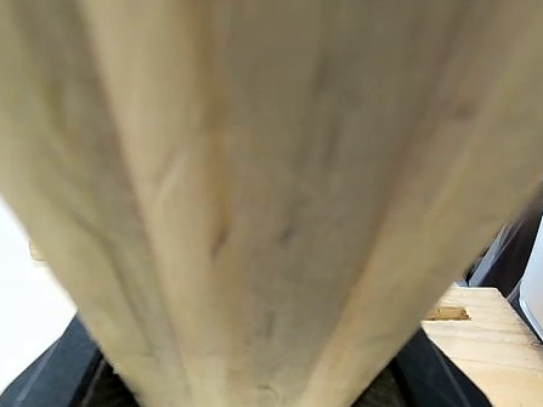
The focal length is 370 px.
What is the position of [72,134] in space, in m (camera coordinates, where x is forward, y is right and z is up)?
(0.036, -0.019, 0.007)

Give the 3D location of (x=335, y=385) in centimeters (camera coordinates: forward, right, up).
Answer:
(6.1, 1.1, -3.2)

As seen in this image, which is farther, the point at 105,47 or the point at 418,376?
the point at 418,376

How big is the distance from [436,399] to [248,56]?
6.2cm

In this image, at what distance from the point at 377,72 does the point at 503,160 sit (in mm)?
20

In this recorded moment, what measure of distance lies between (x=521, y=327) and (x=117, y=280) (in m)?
0.256

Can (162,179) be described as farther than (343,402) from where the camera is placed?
No

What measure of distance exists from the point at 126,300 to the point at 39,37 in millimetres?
32

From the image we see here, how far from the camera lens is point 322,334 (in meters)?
0.053

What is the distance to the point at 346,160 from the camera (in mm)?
41

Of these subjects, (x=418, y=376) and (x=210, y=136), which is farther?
(x=418, y=376)

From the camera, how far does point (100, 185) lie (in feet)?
0.127

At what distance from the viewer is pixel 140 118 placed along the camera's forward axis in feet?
0.119

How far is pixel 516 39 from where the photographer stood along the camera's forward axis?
0.126 feet

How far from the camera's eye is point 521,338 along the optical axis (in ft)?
0.709

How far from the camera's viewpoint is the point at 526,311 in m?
0.215

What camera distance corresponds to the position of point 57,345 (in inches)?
2.43

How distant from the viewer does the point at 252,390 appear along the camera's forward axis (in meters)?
0.057

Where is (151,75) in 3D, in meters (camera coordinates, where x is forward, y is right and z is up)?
(0.035, -0.011, 0.011)
